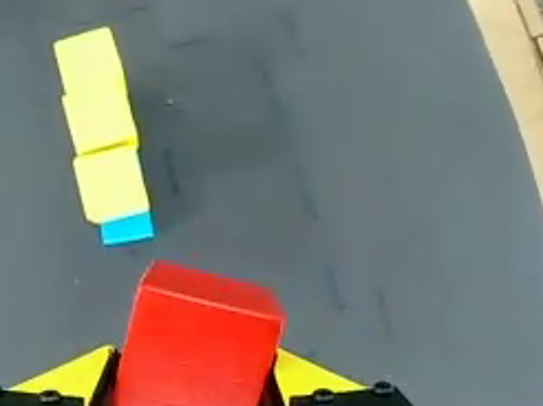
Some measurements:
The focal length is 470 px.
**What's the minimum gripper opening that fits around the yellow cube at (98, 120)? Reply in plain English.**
Close to 3.0 cm.

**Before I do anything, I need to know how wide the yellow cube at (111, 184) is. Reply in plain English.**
I'd estimate 2.9 cm.

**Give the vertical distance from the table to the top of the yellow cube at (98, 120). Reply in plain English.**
It reaches 8.9 cm.

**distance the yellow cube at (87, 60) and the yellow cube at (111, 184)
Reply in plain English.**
Roughly 6.4 cm.

